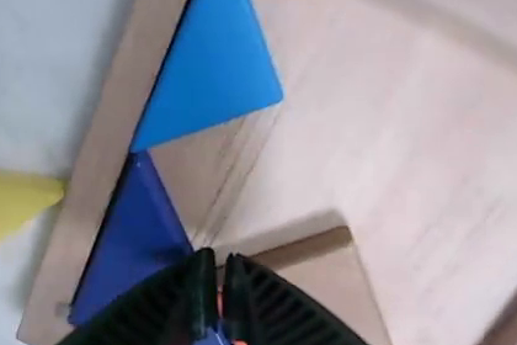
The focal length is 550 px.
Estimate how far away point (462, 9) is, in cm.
11.2
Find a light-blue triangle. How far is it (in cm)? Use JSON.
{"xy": [218, 75], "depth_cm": 11.2}
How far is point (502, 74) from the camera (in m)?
0.116
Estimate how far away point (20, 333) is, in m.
0.139
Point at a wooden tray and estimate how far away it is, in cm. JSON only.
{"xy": [447, 123], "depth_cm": 12.4}
